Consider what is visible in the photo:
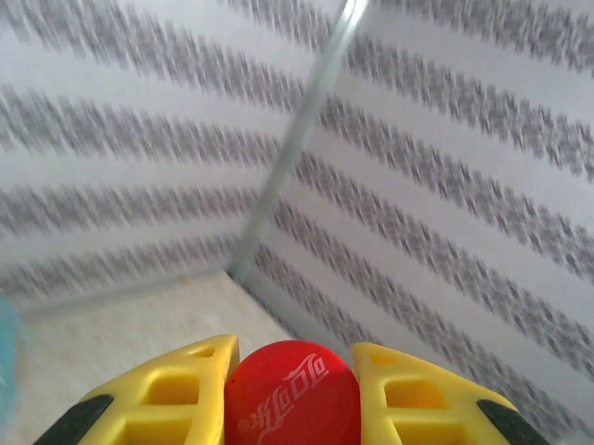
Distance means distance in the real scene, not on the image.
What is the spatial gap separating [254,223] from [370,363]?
0.87 metres

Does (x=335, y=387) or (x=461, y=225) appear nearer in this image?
(x=335, y=387)

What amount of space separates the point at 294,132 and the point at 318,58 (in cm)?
16.5

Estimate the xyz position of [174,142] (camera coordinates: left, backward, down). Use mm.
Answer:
(202, -635, -145)

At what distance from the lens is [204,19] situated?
1.792 feet

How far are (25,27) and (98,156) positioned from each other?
187 millimetres

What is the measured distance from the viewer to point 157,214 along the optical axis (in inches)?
27.56

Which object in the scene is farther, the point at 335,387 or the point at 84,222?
the point at 84,222

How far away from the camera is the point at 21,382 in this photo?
511 mm

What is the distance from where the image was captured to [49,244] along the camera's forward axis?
56.9cm

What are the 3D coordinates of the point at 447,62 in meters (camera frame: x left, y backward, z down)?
(-0.287, -0.663, -0.299)

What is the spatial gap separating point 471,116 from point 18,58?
2.217ft

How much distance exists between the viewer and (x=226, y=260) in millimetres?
976

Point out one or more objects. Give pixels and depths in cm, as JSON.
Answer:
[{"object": "red-capped bottle", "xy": [292, 389], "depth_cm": 7.1}]

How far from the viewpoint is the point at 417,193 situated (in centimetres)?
71.8

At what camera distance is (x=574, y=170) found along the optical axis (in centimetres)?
57.2

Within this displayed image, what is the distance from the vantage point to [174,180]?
684 millimetres

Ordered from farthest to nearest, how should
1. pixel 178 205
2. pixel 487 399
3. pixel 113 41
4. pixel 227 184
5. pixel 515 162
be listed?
pixel 227 184, pixel 178 205, pixel 515 162, pixel 113 41, pixel 487 399
